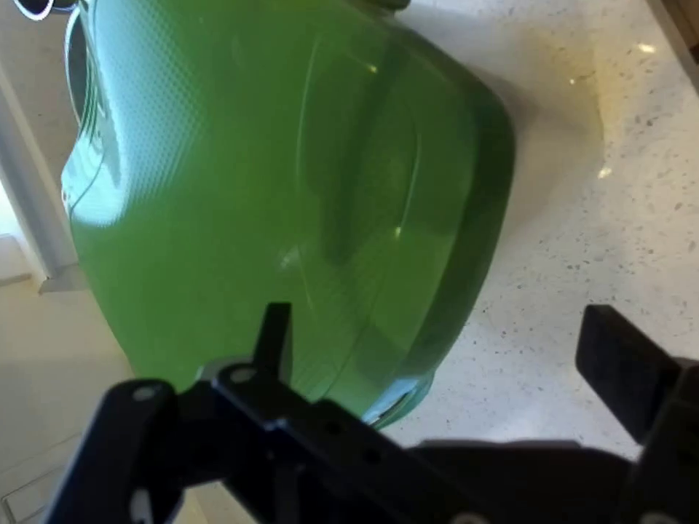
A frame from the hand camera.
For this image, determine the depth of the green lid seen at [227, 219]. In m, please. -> ~0.228 metres
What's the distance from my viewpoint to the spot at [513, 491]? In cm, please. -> ~8.6 centimetres
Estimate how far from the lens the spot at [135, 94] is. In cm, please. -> ~23.6 centimetres
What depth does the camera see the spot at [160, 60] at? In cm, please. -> ~22.2 centimetres
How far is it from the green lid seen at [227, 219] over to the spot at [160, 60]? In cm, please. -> ~7.2 centimetres
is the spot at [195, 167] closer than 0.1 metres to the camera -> nope
